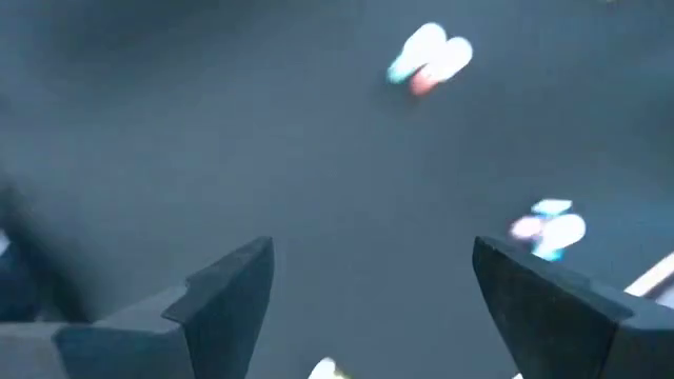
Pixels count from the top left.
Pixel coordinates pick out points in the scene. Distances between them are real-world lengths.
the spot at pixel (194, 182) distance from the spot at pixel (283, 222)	4 inches
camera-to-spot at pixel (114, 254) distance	12 inches
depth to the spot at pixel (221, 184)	13 inches
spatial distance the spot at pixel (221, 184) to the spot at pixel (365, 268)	7 inches
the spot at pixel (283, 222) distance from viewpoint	13 inches
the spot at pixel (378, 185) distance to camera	14 inches
